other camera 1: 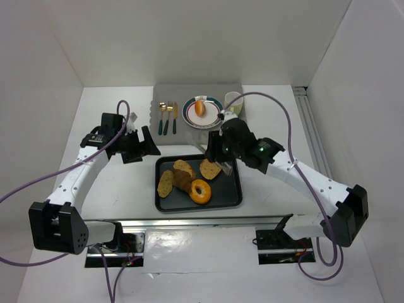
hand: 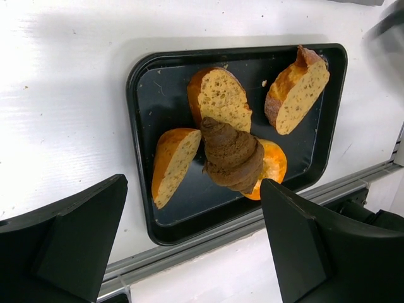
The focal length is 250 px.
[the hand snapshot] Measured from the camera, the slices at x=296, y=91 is 12.8 inches away.
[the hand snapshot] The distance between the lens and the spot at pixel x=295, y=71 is 12.5 inches.
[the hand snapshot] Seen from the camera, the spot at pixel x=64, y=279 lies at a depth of 3.2 inches.
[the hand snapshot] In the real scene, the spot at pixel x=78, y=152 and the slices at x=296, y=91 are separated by 10.8 inches, point to point.
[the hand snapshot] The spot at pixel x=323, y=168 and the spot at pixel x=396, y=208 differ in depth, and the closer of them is the spot at pixel x=323, y=168.
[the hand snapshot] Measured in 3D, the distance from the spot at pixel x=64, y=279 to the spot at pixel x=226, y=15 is 11.3 inches.
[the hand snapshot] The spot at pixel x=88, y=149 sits 9.9 inches from the camera.
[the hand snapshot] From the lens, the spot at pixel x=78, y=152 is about 9.8 inches away.
